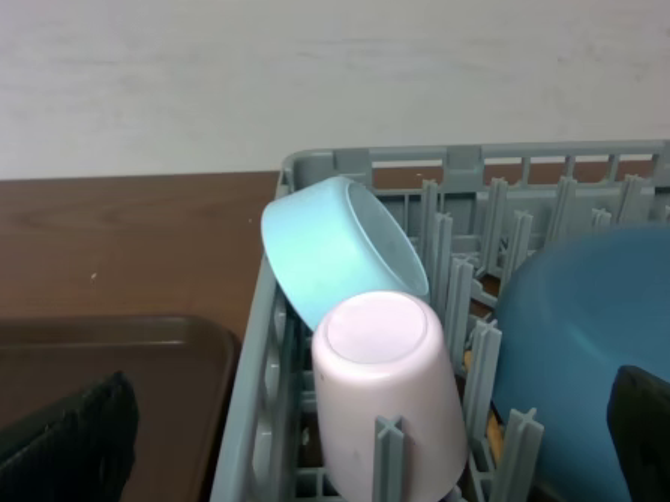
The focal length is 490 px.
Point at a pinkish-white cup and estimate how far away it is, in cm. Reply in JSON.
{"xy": [381, 361], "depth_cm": 19.5}
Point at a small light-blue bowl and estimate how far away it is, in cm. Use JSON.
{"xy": [340, 252], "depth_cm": 25.0}
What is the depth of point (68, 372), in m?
0.323
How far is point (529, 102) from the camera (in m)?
0.587
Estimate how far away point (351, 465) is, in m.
0.213
